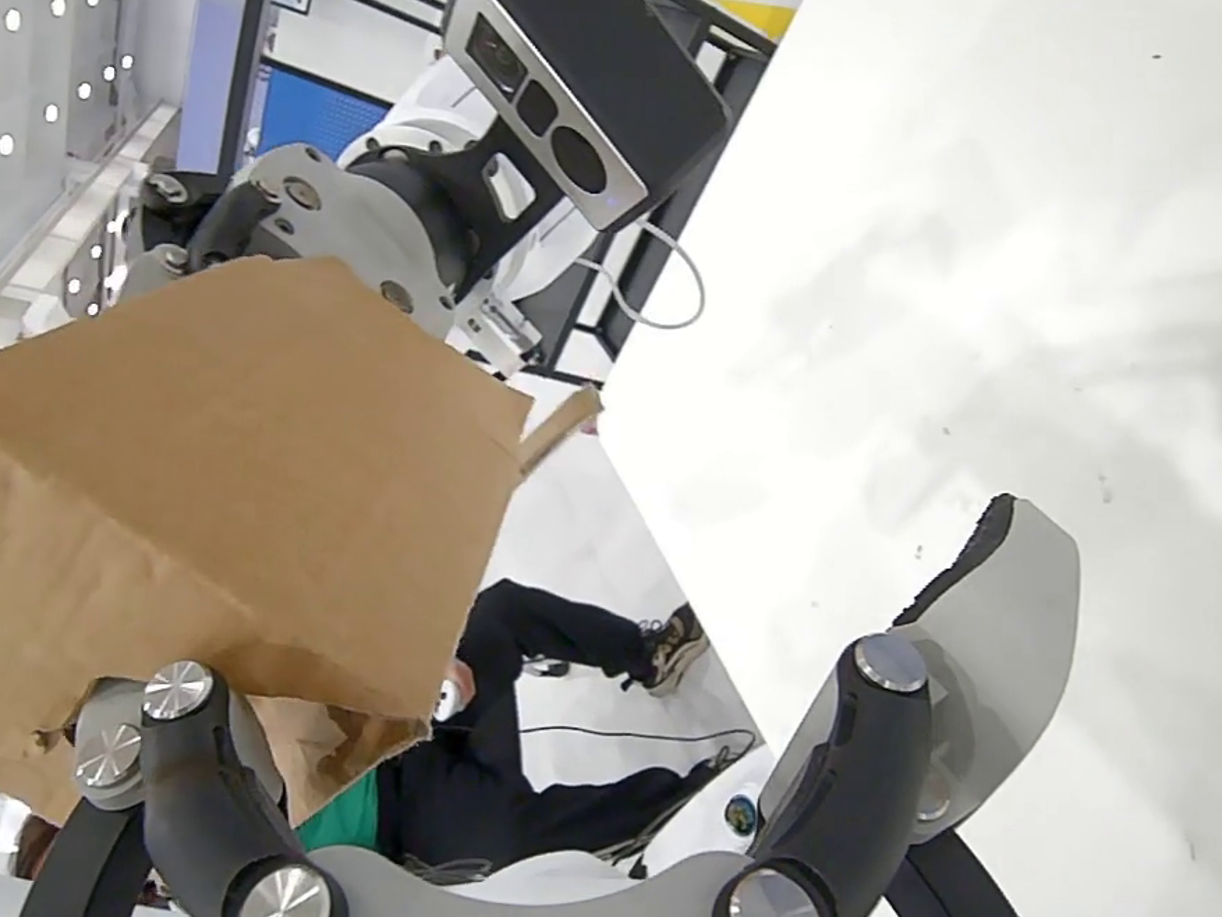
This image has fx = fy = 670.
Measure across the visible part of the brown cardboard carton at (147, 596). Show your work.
Physical size ≈ 12.5 cm
Edges: (38, 811), (320, 260)
Size in pixels = √((320 - 38)² + (811 - 260)²) = 619 px
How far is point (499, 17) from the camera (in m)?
0.139
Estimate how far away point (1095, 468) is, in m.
0.283
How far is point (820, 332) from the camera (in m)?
0.443
